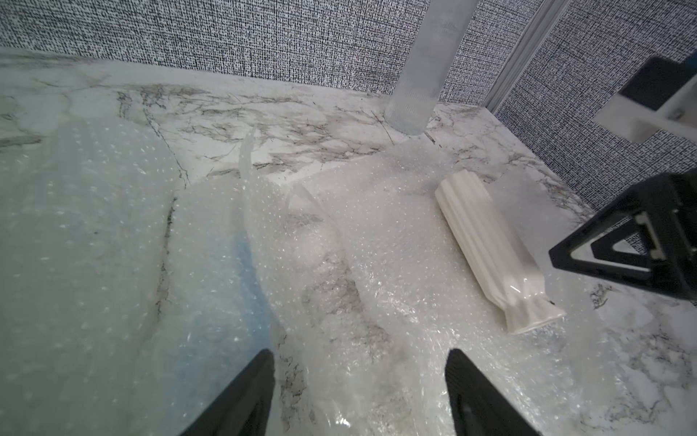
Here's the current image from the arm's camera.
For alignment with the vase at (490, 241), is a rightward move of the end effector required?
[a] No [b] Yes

b

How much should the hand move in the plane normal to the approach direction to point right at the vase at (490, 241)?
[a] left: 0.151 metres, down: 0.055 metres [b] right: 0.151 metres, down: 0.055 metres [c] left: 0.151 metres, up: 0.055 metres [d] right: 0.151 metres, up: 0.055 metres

b

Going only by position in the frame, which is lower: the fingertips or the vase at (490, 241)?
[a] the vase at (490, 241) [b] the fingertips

b

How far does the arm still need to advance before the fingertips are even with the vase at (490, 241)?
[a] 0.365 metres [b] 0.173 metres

b

